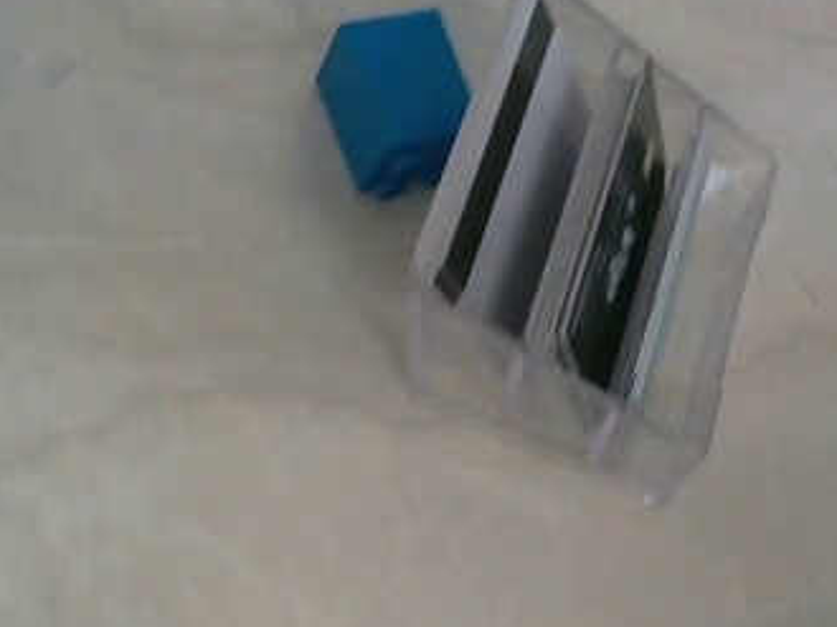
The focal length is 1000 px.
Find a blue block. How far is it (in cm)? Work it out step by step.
Position in the image: (394, 95)
Opposite edges: (366, 17), (428, 186)
Size in the image = √((428 − 366)² + (186 − 17)²) = 180 px
Physical size ≈ 5.0 cm
Distance = focal length × physical size / size in the image = 1000 × 5.0 / 180 = 27.8 cm
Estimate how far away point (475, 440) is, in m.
0.30
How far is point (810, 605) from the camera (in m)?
0.34
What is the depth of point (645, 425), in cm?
27.1
